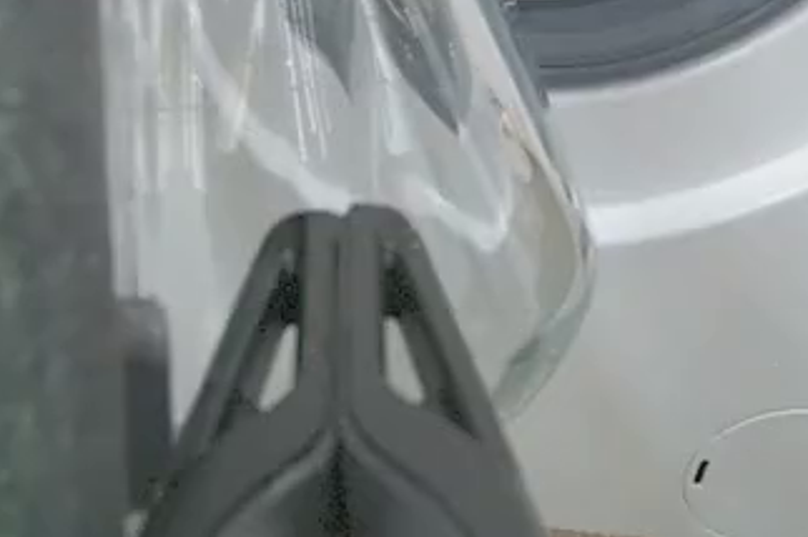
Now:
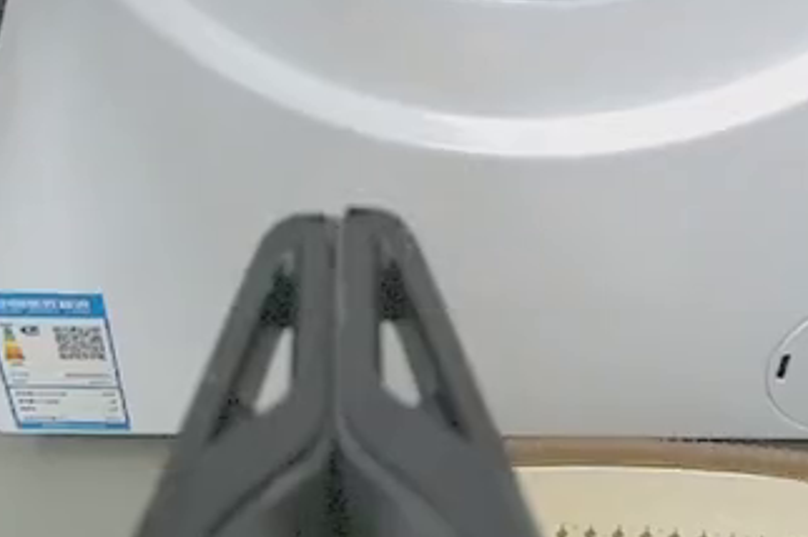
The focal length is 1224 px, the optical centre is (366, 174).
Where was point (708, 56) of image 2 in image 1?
[655, 164]
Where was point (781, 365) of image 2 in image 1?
[699, 470]
